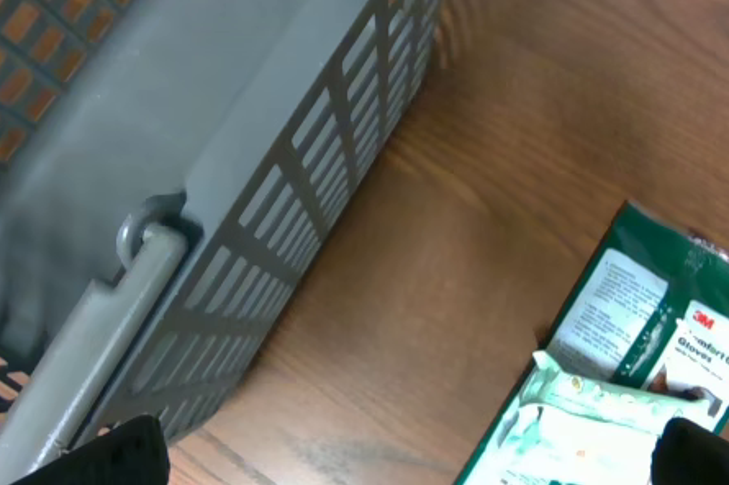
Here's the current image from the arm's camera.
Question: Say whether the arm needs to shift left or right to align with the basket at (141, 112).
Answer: From what I can see, left.

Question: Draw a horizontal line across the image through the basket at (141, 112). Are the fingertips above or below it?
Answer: In the image, the fingertips are below the basket at (141, 112).

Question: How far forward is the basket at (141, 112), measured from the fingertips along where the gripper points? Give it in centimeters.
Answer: Around 34 centimeters forward.

